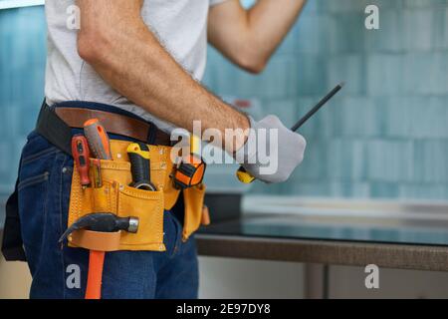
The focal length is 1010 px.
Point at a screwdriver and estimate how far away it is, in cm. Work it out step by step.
Pixel: (296, 127)
Edges: (240, 180), (343, 83)
Size in the image = √((343 - 240)² + (180 - 83)²) = 141 px
Real size ≈ 23.9 cm
Depth = focal length · real size / size in the image = 1010 · 23.9 / 141 = 171.2 cm
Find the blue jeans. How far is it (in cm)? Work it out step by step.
Pixel: (64, 260)
Edges: (18, 192), (191, 298)
Size in the image = √((191 - 18)² + (298 - 192)²) = 203 px
Real size ≈ 32.0 cm
Depth = focal length · real size / size in the image = 1010 · 32.0 / 203 = 159.2 cm
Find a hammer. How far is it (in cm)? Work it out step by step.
Pixel: (100, 255)
Edges: (86, 298), (108, 213)
Size in the image = √((108 - 86)² + (298 - 213)²) = 88 px
Real size ≈ 13.3 cm
Depth = focal length · real size / size in the image = 1010 · 13.3 / 88 = 152.6 cm
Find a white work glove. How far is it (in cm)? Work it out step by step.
Pixel: (271, 151)
Edges: (250, 173), (290, 130)
Size in the image = √((290 - 250)² + (173 - 130)²) = 59 px
Real size ≈ 9.7 cm
Depth = focal length · real size / size in the image = 1010 · 9.7 / 59 = 166.1 cm
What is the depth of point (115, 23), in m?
1.522
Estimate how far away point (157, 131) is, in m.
1.637
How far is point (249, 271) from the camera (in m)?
2.126
